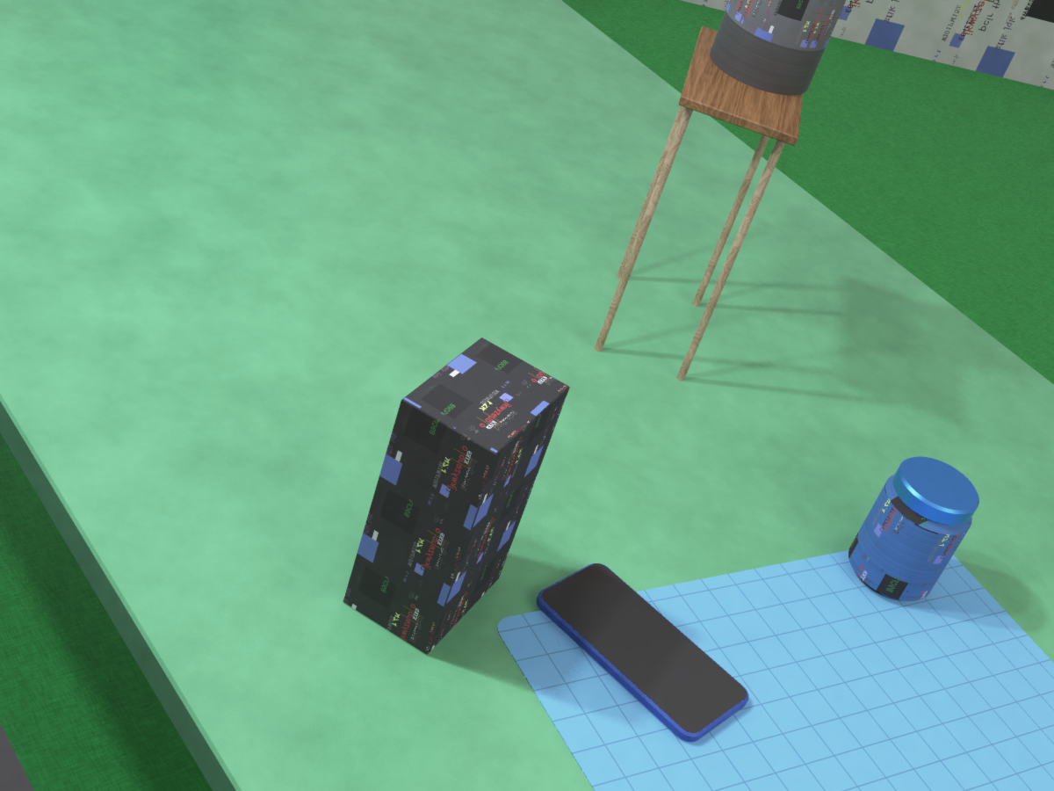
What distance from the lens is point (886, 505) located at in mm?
1089

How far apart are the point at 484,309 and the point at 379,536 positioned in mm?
410

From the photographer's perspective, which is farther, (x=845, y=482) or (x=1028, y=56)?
(x=1028, y=56)

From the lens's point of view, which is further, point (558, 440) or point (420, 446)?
point (558, 440)

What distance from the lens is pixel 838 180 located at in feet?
10.759

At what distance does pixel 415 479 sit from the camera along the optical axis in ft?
2.877

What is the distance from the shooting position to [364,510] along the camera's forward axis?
103.1cm

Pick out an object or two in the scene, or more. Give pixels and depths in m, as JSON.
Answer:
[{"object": "phone", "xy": [643, 651], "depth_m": 0.983}]

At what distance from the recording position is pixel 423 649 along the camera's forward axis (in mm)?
935

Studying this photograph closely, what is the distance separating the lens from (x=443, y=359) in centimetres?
120.5

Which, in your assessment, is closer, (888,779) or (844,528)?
(888,779)

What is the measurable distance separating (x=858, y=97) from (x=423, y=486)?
3111mm

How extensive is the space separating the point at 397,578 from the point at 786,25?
0.551m

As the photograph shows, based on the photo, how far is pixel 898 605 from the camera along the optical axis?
43.81 inches

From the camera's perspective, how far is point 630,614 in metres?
1.008

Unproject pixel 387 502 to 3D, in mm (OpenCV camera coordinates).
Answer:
(-86, 66, 896)

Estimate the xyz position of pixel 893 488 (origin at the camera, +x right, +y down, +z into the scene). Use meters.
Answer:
(0.276, 0.070, 1.092)

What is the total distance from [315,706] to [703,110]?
54.8 cm
